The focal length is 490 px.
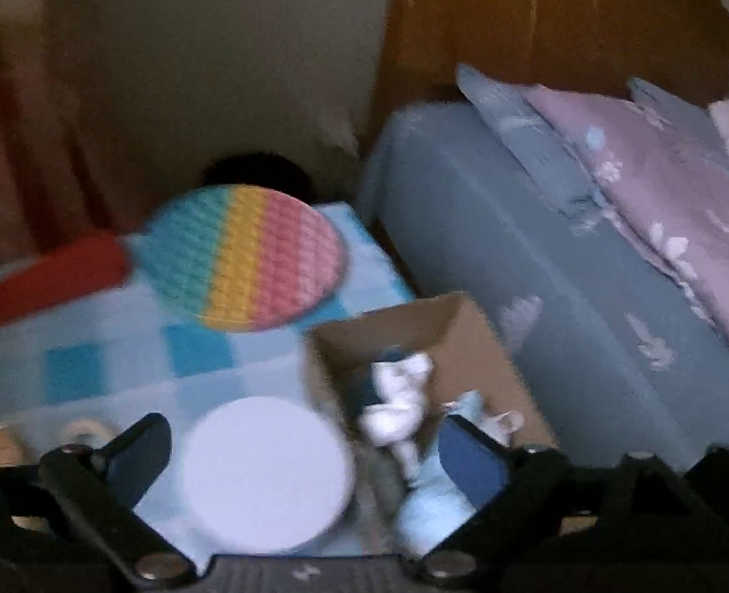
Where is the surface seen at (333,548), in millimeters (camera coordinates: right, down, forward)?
(-17, 165, 293)

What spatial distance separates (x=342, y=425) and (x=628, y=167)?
0.783 m

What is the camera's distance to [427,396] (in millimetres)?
384

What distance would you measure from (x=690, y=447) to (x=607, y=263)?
13.53 inches

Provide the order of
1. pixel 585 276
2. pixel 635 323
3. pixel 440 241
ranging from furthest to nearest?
pixel 440 241, pixel 585 276, pixel 635 323

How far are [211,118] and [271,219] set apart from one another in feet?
2.345

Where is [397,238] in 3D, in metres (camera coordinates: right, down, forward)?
(0.076, -0.131, 1.118)

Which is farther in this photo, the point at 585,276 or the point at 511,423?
the point at 585,276

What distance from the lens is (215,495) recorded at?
0.782ft

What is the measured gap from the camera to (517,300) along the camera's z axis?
2.638 ft

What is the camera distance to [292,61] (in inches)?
41.04

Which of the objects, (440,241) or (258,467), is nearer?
(258,467)

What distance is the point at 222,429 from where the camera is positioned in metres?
0.265

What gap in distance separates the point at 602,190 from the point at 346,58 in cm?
65.8

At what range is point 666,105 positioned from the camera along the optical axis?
3.817 ft

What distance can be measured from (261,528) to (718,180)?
1077 millimetres

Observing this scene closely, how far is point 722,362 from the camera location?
654mm

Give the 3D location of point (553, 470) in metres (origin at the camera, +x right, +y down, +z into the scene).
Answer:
(0.038, 0.033, 0.087)

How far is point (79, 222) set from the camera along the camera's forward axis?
0.602 metres

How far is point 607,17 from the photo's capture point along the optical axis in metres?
1.095

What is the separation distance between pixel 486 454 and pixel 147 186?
110.6 centimetres

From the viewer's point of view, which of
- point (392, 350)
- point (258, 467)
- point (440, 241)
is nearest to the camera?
point (258, 467)

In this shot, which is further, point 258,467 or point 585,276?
point 585,276
